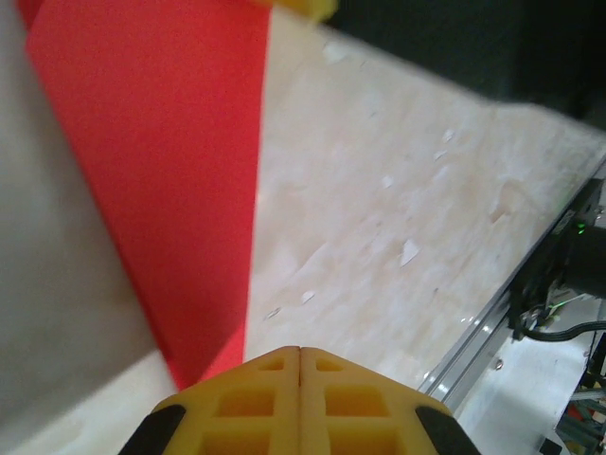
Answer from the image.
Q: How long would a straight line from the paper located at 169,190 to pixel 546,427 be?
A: ~774 mm
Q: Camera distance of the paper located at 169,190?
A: ~89 mm
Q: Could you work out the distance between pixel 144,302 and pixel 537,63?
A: ~98 mm
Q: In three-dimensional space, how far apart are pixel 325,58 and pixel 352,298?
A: ~91 mm
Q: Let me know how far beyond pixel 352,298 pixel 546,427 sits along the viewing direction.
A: ~465 mm
